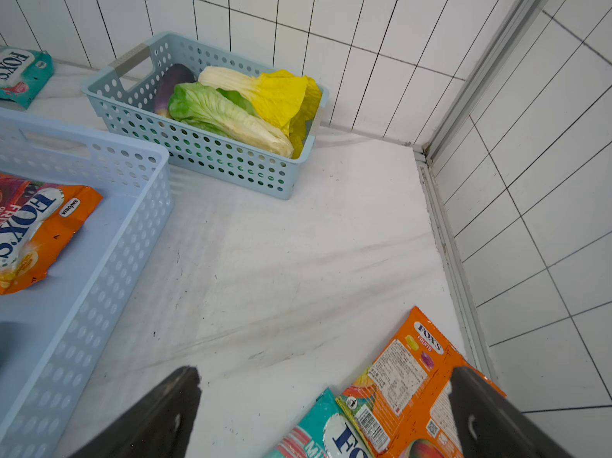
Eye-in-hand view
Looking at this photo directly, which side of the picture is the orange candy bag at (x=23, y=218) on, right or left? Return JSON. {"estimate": "left"}
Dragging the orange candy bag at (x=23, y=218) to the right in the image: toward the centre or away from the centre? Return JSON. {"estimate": "toward the centre"}
